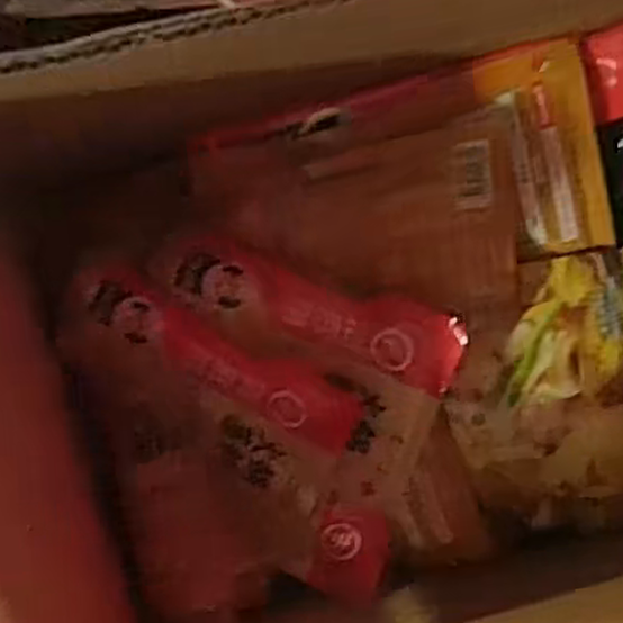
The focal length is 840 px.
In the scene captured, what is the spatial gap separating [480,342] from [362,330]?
70 millimetres

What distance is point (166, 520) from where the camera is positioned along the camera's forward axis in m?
0.452

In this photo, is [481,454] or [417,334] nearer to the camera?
[417,334]

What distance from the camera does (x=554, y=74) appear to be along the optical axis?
0.436 metres

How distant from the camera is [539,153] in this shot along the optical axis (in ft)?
1.431

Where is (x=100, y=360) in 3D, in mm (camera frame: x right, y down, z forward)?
(-112, 28, 455)

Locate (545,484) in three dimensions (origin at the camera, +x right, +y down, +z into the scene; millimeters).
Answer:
(131, 96, 453)

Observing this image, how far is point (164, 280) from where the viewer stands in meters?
0.447

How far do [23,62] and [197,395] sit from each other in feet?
0.715

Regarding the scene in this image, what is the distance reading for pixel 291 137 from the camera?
0.456 m

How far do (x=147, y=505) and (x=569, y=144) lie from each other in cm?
29.0

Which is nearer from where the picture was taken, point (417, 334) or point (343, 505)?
point (417, 334)

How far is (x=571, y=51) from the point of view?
43.6 cm

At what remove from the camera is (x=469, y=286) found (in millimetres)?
438

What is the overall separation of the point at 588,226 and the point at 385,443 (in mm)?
153

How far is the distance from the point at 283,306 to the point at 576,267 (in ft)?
0.500

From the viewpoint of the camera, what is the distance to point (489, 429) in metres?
0.451

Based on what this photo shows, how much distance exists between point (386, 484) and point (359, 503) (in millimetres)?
20

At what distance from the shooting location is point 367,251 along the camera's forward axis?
1.467 feet

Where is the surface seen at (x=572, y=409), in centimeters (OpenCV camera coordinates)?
(14.0, 5.3, 44.0)
